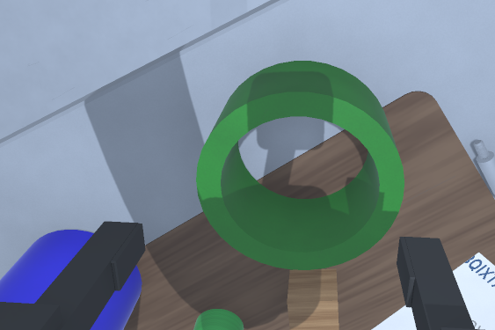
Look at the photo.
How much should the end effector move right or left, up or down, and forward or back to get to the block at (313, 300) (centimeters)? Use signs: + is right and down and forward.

[+1, +12, +10]

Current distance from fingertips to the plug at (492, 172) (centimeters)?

16

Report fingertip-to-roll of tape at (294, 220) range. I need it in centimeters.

12

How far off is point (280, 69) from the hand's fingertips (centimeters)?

11

